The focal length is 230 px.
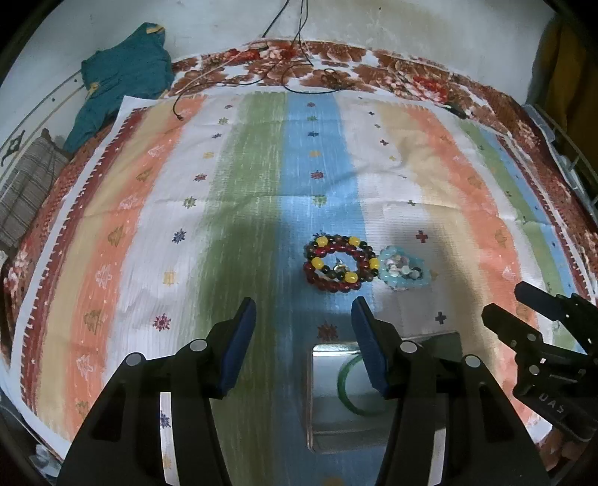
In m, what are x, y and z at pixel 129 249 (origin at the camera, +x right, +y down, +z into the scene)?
(-0.250, 0.004, 0.263)

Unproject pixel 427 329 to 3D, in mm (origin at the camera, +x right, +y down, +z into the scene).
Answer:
(147, 99, 232)

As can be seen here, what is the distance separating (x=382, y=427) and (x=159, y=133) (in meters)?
0.653

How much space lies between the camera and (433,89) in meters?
0.576

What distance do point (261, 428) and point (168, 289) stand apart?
7.42 inches

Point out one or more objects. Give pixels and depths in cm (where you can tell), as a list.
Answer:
- green bangle (344, 397)
- floral cover (411, 75): 58.4 cm
- pale blue bead bracelet (402, 271)

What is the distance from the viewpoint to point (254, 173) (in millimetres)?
343

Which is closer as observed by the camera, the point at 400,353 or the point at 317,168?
the point at 400,353

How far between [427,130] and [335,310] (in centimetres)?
48.7

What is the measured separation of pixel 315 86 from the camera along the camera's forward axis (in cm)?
53.3

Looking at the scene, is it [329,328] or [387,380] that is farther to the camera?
[329,328]

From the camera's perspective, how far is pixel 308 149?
37.8 centimetres

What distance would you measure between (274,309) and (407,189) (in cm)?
27.0

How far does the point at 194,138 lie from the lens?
390 millimetres

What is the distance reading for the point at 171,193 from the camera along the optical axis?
0.315 metres

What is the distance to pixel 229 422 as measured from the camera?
170 millimetres

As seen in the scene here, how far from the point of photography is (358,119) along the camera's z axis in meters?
0.443

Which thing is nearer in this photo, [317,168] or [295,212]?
[295,212]
